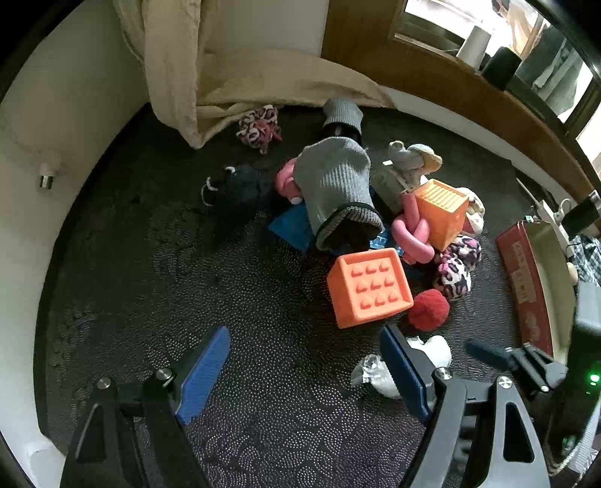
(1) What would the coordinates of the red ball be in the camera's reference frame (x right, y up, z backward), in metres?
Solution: (0.112, -0.045, -0.183)
